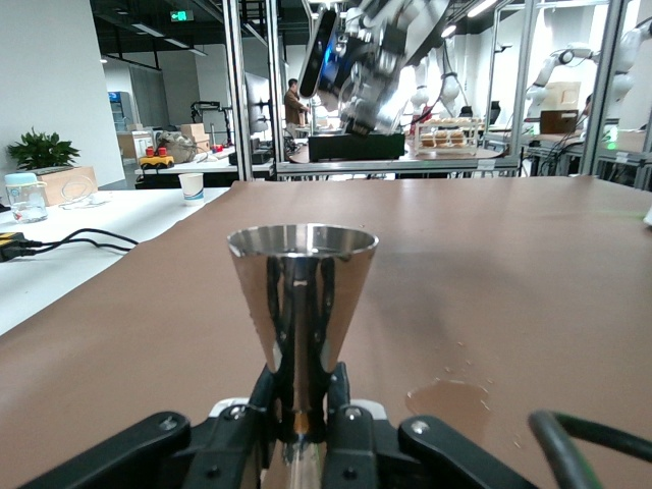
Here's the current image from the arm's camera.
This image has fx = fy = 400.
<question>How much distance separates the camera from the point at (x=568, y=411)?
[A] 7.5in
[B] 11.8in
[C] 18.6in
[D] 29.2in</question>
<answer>B</answer>
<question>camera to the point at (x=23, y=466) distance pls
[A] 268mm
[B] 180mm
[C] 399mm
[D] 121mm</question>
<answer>A</answer>
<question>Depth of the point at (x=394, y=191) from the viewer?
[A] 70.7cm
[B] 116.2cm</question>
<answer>B</answer>
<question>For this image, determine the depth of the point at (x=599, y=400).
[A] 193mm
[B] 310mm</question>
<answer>B</answer>
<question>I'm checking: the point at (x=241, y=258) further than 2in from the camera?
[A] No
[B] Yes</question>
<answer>B</answer>
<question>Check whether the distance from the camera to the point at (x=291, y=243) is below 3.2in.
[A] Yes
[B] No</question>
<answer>B</answer>
